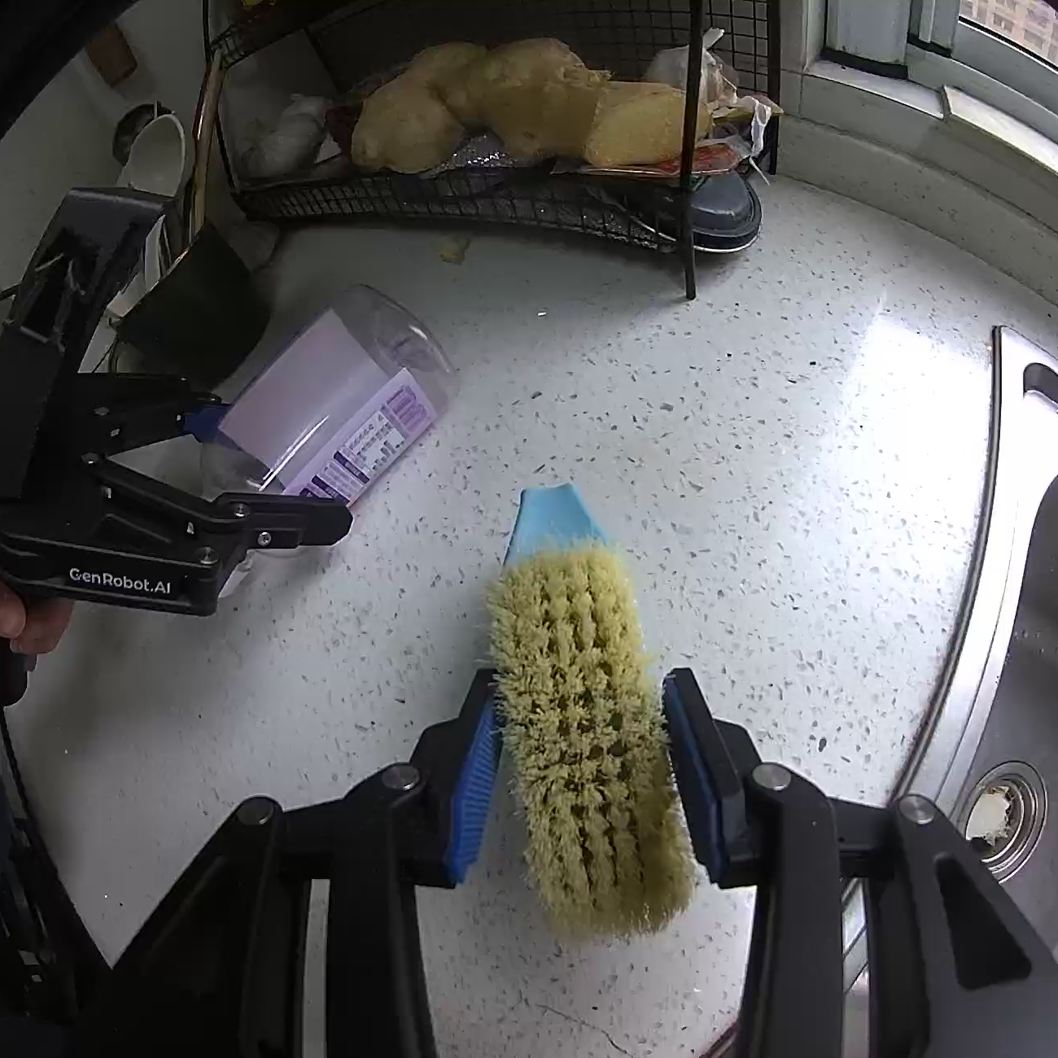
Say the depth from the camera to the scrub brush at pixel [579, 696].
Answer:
Approximately 10.2 cm.
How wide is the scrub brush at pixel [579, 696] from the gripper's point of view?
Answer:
I'd estimate 3.5 cm.
